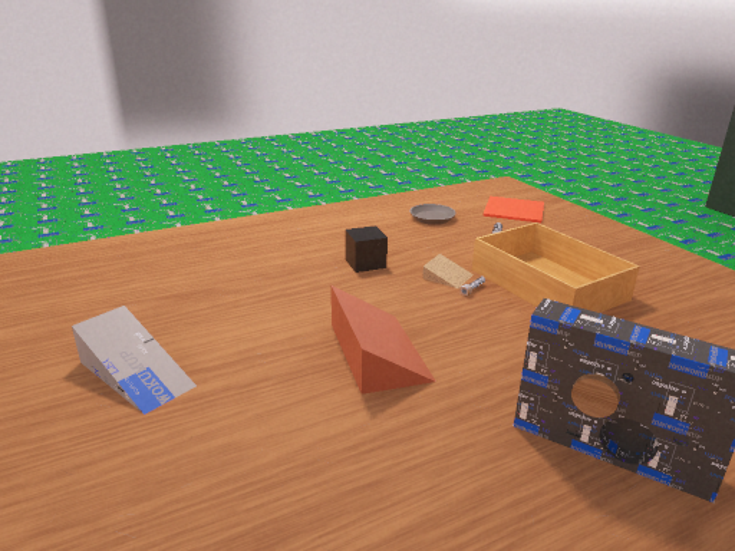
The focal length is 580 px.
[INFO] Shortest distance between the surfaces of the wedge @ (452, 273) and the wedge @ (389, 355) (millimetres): 119
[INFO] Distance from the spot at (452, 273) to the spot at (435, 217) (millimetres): 247
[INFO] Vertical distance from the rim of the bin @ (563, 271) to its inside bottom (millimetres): 50
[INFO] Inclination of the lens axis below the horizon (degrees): 27
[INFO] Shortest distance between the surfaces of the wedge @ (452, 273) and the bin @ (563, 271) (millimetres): 8
